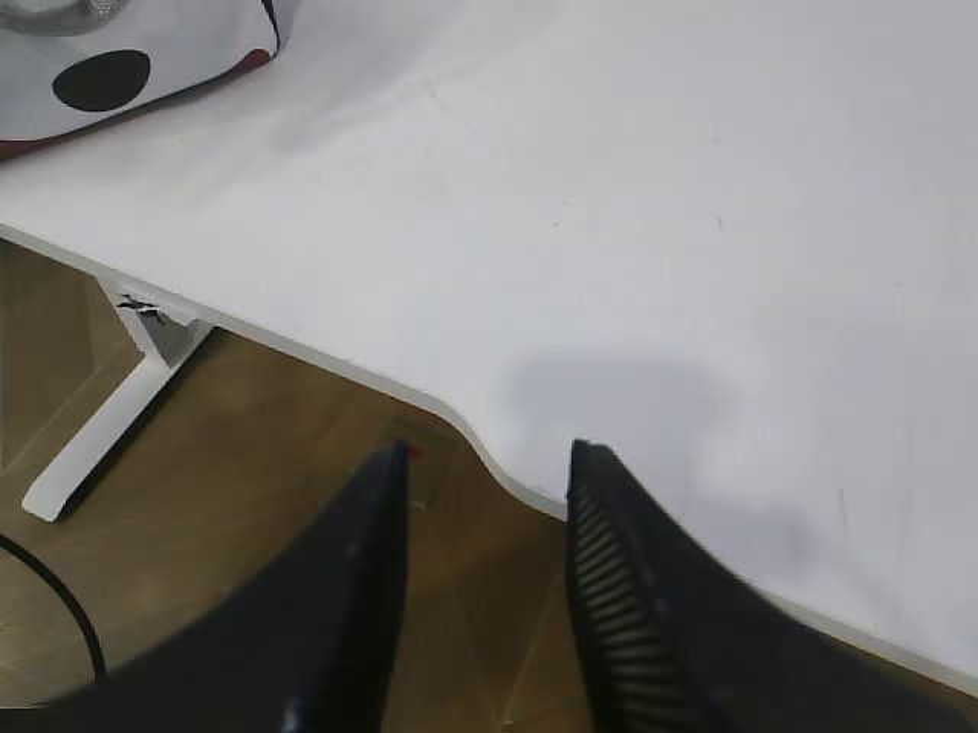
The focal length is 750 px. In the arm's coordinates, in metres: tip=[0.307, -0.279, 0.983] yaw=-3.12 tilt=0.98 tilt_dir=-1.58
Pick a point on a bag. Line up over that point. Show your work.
Bag: at (83, 61)
Where the gripper would land: (449, 676)
Error right in the picture ≈ -0.205 m
Error up in the picture ≈ 0.311 m
Picture right, in the arm's axes = (cos(yaw), sin(yaw)) = (cos(-3.12), sin(-3.12)) = (-1.000, -0.022)
Picture up, in the arm's axes = (-sin(yaw), cos(yaw)) = (0.022, -1.000)
Move = error right × picture right + error up × picture up = -0.205 × (-1.000, -0.022) + 0.311 × (0.022, -1.000) = (0.212, -0.306) m
Target = tip + move = (0.307, -0.279) + (0.212, -0.306) = (0.519, -0.585) m
Distance to move = √(0.212² + (-0.306)²) = 0.372 m
Lined up before the move (within 0.02 m)? 0.372 ≥ 0.02, so no
